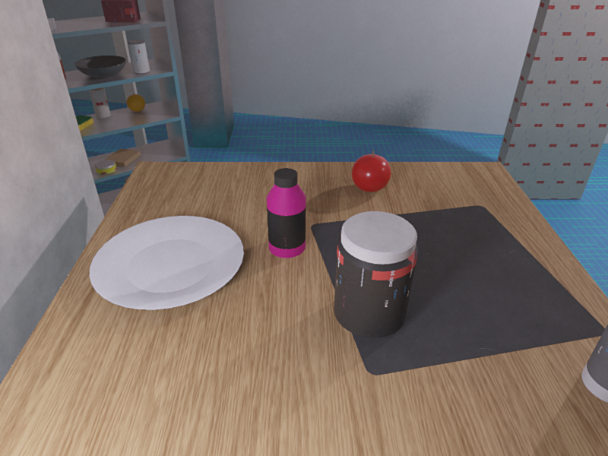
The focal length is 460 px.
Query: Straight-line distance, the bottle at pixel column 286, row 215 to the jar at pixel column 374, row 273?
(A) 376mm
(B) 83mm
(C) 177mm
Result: (C) 177mm
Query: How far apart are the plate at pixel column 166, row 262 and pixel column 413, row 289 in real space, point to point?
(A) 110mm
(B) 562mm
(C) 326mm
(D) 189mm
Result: (C) 326mm
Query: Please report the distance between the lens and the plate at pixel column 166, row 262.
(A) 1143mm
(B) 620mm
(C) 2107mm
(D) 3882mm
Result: (B) 620mm
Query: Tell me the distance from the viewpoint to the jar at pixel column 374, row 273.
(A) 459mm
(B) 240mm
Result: (A) 459mm
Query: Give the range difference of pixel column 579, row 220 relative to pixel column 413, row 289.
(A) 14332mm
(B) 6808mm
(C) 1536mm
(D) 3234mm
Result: (C) 1536mm
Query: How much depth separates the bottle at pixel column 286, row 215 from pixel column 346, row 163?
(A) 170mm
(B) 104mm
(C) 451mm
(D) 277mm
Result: (D) 277mm
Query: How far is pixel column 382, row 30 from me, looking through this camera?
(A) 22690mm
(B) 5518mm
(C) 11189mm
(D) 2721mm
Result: (D) 2721mm
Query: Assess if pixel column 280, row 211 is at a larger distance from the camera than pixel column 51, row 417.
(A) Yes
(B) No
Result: (A) Yes
